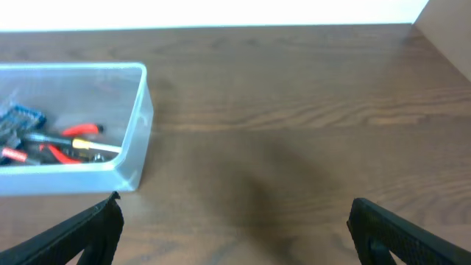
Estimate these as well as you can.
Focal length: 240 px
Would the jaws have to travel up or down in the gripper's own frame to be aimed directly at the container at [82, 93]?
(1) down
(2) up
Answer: 1
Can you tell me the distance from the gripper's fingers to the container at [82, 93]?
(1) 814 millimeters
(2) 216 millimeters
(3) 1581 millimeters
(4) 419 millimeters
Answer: 4
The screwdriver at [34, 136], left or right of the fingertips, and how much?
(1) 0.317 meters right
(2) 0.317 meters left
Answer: 2
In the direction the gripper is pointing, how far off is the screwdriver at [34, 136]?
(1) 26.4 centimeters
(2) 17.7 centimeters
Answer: 1
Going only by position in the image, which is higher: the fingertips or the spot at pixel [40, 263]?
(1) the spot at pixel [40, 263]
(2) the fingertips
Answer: 2
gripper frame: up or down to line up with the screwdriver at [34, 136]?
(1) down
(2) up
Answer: 1
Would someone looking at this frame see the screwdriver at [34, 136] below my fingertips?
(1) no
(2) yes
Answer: 1
